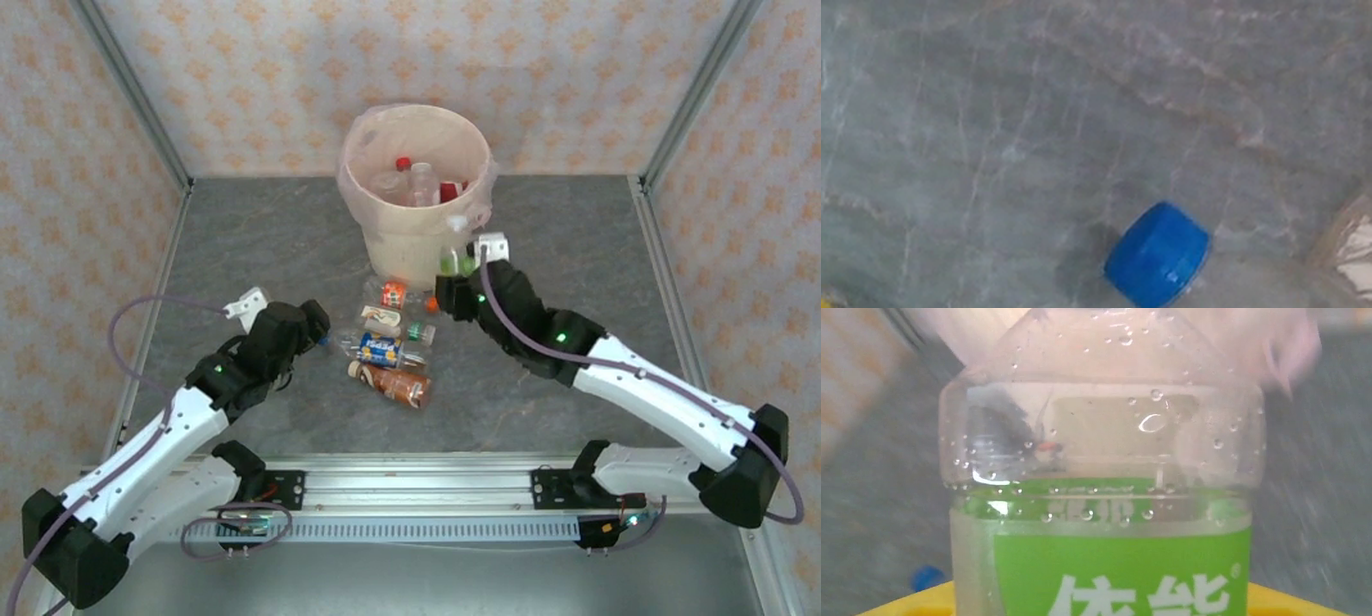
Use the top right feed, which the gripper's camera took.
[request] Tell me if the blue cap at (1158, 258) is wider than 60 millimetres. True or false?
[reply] false
